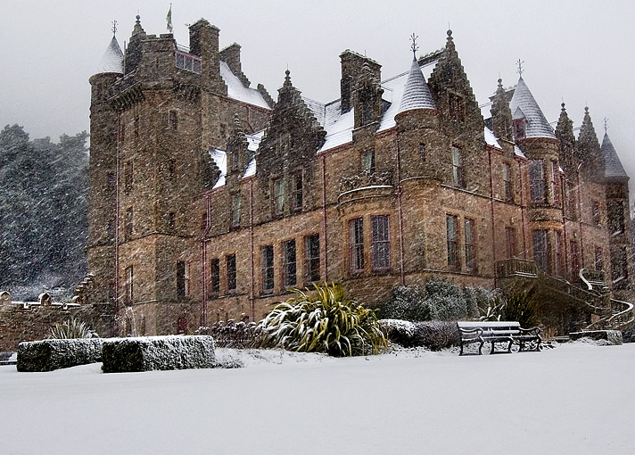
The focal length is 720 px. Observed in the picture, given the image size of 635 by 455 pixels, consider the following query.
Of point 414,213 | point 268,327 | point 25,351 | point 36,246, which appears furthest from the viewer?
point 36,246

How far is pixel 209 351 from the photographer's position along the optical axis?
13.9 m

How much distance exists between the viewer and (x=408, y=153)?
29647 mm

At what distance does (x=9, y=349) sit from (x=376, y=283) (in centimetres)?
2037

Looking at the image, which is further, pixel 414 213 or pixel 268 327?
pixel 414 213

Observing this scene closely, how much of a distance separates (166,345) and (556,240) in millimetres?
25681

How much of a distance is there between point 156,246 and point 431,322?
24.0 meters

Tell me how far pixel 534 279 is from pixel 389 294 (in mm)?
6551

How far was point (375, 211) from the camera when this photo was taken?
30.1 meters

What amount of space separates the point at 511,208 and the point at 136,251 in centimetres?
2093

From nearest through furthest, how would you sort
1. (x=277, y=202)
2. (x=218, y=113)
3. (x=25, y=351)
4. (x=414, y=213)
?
(x=25, y=351) < (x=414, y=213) < (x=277, y=202) < (x=218, y=113)

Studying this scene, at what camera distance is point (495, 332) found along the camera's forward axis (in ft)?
57.0

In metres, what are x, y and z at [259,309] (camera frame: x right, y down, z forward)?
(-2.85, 4.04, 35.77)

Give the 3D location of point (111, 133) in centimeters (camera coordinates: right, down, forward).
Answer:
(-1313, -598, 4571)

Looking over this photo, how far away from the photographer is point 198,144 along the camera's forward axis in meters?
42.2

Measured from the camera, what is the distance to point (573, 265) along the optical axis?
3688 centimetres

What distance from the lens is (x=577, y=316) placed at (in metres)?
31.4

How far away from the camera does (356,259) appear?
3086 cm

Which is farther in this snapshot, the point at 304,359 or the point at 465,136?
the point at 465,136

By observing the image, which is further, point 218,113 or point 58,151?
point 58,151

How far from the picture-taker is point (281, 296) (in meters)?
34.6

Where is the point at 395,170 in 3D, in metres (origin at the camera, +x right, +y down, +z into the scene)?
(3.26, -2.37, 30.17)

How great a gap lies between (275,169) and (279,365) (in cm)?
2278
